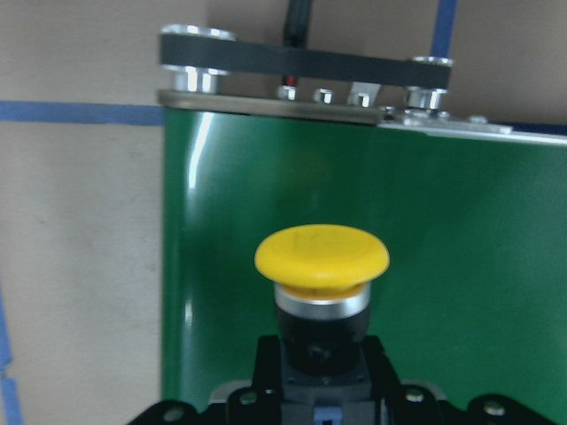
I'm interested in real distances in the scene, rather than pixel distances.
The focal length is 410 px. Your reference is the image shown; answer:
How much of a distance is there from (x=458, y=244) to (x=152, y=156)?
148 millimetres

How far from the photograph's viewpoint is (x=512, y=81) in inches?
8.50

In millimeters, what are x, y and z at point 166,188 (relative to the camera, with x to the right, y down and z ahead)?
(-45, -10, 153)

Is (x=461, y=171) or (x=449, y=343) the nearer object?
(x=461, y=171)

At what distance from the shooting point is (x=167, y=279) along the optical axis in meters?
0.162

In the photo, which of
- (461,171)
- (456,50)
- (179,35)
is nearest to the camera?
(179,35)

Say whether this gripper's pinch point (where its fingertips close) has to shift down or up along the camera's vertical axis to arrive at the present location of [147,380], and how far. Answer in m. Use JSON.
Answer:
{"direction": "down", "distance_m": 0.042}

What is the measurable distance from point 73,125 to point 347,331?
0.528 ft

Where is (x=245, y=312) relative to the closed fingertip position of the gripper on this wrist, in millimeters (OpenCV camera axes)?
(-29, -18, 7)

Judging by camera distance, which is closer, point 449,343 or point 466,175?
point 466,175

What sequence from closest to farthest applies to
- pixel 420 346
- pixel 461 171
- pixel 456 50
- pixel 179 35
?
pixel 179 35
pixel 461 171
pixel 420 346
pixel 456 50

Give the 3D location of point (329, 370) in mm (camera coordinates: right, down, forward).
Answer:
(13, 46, 121)

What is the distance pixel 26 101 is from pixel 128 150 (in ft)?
0.163

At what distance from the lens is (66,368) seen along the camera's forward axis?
237 mm

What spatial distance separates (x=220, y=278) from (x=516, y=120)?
18.0cm

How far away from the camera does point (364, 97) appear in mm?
168

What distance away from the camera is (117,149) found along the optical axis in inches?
7.96

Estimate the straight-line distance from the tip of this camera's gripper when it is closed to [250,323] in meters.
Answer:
0.031

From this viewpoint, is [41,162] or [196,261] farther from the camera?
[41,162]

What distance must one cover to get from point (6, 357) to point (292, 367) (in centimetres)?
19.5

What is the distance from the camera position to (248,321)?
16.9cm

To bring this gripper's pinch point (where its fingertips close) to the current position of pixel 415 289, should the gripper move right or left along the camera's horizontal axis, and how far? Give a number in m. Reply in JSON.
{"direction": "right", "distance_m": 0.042}

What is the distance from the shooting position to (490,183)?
16.1 cm

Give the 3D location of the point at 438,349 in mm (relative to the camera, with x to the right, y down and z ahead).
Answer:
(68, 60, 183)

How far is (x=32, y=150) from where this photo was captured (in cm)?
19.8

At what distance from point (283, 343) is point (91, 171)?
0.137 m

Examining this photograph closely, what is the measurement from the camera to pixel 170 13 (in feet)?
0.611
